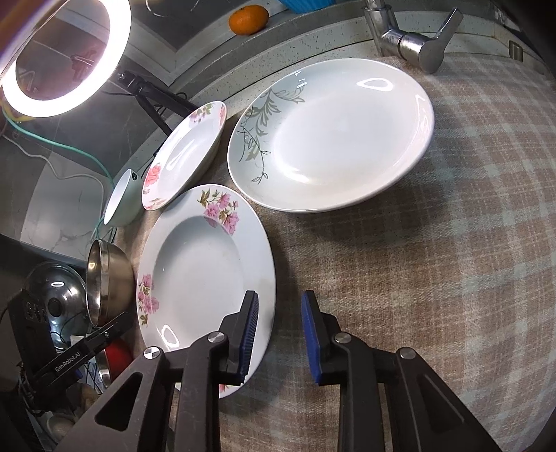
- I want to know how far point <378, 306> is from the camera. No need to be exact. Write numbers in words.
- Twelve centimetres.
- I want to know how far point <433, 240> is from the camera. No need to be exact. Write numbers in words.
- Eleven centimetres.
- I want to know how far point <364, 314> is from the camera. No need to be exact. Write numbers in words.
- Thirteen centimetres.
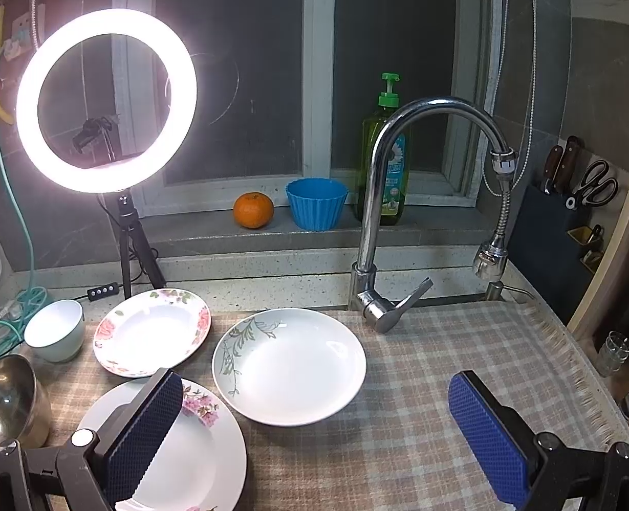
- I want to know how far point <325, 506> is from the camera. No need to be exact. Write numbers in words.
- Twenty-three centimetres.
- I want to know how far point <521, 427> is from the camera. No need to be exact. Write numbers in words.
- Seven centimetres.
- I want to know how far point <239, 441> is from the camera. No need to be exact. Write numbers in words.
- Twenty-six centimetres.
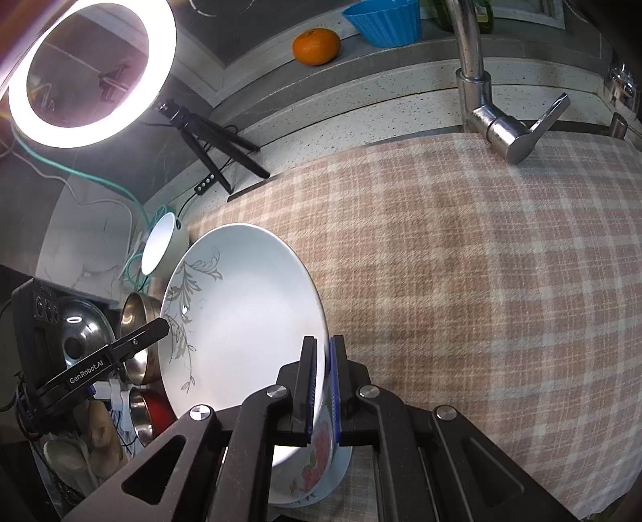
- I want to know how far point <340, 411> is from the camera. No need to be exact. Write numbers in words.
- Seven centimetres.
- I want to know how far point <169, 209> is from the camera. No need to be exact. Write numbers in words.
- Fifty-one centimetres.
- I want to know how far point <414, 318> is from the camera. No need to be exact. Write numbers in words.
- Nineteen centimetres.
